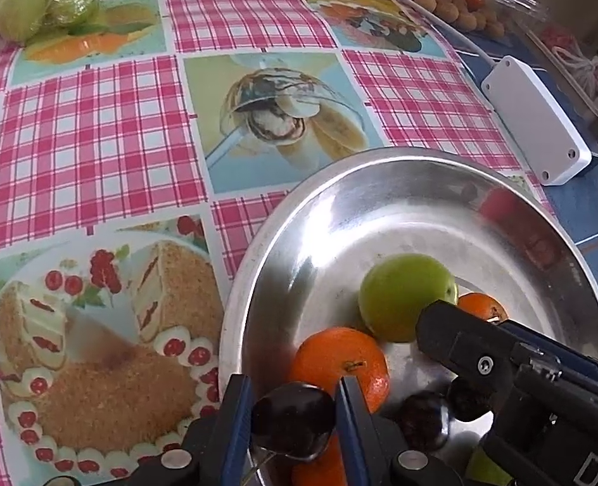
<question>Range to the dark plum at pixel column 292, row 421?
(A) 0.222 m
(B) 0.465 m
(C) 0.051 m
(D) 0.106 m</question>
<answer>D</answer>
<question>the tabletop at pixel column 80, row 141 further than 0.09 m from cam
(A) No
(B) Yes</question>
<answer>B</answer>
<question>Not the pixel distance, the real one: how far is the dark plum at pixel column 292, row 421 from the tabletop at pixel column 80, row 141?
(A) 0.369 m
(B) 0.183 m
(C) 0.260 m</question>
<answer>B</answer>
<question>Pixel column 29, row 314 is it farther from camera than pixel column 431, row 365?
(A) No
(B) Yes</question>
<answer>A</answer>
